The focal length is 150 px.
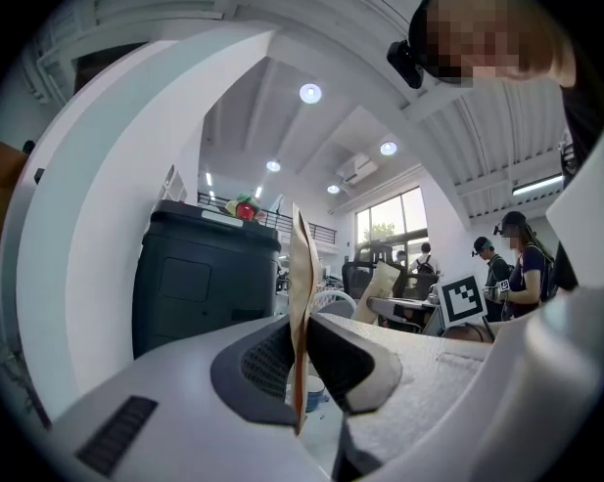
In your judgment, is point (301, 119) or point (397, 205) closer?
point (301, 119)

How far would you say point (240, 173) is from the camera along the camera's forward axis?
5438mm

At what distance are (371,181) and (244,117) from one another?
5.119m

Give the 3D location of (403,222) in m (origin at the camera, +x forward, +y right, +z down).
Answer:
(4.718, 3.684, -0.663)

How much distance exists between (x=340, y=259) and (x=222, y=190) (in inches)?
239.13

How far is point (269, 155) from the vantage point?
535.8 cm

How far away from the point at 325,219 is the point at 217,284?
6948mm

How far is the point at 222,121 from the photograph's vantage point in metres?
3.855

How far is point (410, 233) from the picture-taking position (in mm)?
4472

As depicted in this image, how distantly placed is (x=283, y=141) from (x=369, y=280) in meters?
5.381

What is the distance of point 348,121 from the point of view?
3.534m

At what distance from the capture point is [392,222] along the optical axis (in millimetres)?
5153

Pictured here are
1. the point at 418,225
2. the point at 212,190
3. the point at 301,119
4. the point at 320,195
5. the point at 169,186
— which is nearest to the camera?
the point at 169,186

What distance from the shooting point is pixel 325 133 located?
162.58 inches

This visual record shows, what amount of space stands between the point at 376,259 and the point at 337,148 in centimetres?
497.0

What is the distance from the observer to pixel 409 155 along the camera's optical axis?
3.876m

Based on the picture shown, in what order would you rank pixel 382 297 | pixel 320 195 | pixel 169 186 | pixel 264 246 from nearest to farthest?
pixel 382 297, pixel 264 246, pixel 169 186, pixel 320 195

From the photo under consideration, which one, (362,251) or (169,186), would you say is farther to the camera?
(169,186)

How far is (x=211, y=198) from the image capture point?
5.348 m

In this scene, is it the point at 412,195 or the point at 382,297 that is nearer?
the point at 382,297

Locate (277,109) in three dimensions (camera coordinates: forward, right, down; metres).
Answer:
(3.542, -0.742, -3.956)

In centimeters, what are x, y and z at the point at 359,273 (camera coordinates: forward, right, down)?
(108.3, 44.3, 25.0)

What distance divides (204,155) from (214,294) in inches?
257.34
